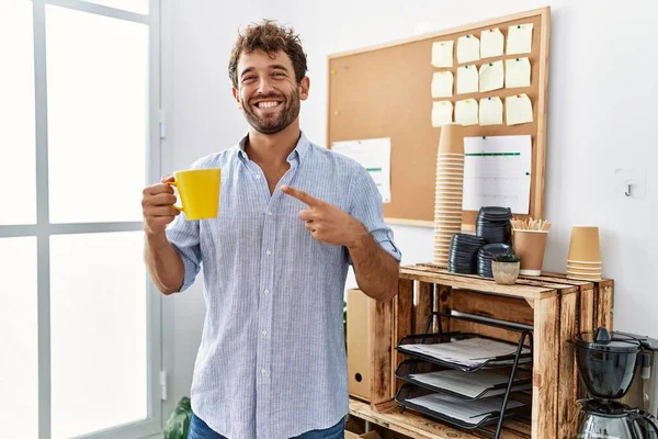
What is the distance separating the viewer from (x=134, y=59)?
2.33 meters

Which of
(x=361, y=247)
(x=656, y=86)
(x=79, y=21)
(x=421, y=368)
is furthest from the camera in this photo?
(x=79, y=21)

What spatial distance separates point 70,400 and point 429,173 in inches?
62.8

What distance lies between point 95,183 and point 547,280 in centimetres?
168

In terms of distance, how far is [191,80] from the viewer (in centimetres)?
246

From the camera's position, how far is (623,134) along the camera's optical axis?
1.57 m

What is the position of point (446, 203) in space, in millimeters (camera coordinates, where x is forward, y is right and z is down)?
(1776, 360, -49)

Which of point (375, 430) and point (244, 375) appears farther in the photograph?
point (375, 430)

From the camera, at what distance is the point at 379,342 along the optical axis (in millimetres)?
1760

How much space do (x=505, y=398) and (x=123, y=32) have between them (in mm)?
1920

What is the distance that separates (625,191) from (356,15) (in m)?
1.24

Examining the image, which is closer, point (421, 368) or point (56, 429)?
point (421, 368)

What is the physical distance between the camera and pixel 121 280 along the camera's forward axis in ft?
7.71

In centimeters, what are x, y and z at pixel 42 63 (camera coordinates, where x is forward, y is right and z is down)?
(207, -102, -56)

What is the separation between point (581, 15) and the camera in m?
1.64

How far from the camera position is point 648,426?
1.37 metres

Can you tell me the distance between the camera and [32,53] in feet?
6.75

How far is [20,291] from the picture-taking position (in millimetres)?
2072

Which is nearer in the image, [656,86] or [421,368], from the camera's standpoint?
[656,86]

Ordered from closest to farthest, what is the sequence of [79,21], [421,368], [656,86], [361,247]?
[361,247] → [656,86] → [421,368] → [79,21]

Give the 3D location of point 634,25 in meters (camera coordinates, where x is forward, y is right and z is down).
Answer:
(1.54, 0.81, -0.51)

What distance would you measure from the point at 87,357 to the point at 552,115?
189cm

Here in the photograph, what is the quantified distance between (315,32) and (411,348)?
1.46 metres
